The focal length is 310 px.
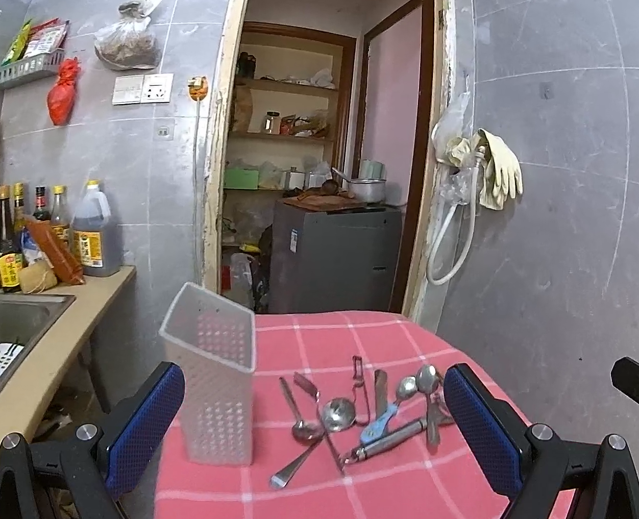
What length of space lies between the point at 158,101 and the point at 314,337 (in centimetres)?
72.1

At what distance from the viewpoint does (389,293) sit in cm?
153.4

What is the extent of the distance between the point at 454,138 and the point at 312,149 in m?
1.453

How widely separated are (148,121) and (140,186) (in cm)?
18.1

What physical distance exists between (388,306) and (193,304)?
1.333 meters

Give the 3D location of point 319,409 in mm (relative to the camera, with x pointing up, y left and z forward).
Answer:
(-199, 0, 386)

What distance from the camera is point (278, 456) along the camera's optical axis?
0.979 ft

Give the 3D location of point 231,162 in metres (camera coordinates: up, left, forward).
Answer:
(0.684, 0.609, 2.064)

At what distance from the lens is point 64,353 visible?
369 mm

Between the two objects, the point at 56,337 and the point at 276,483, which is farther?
the point at 56,337

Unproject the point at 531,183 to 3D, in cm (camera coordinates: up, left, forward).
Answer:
(22.6, -60.9, 74.1)

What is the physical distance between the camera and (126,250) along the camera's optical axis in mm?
777

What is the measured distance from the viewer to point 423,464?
0.287 meters

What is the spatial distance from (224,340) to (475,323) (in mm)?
895

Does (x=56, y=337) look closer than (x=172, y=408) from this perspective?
No

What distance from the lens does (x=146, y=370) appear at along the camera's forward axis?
0.885 m

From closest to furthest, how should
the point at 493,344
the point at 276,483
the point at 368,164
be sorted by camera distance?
the point at 276,483 < the point at 493,344 < the point at 368,164

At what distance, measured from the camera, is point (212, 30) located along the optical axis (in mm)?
673

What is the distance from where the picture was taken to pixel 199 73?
705 millimetres

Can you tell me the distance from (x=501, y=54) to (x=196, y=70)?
962 mm

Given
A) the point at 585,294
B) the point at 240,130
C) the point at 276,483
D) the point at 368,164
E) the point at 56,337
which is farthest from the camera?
the point at 240,130

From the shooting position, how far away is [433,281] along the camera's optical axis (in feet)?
3.256

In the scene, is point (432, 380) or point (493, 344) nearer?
point (432, 380)
